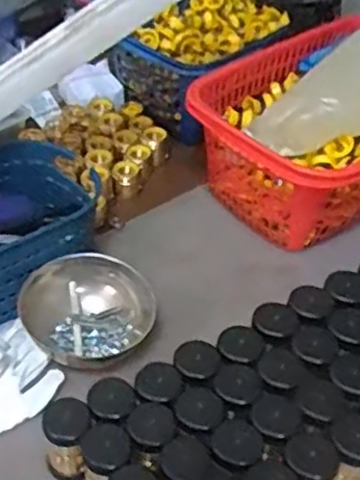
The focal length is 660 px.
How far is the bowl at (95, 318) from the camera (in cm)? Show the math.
Endpoints: (16, 309), (157, 309)
Real size: about 12.1 cm
Size in pixels = 157 - 16 = 141 px
Distance = focal length * real size / size in pixels = 660 * 12.1 / 141 = 56.6 cm
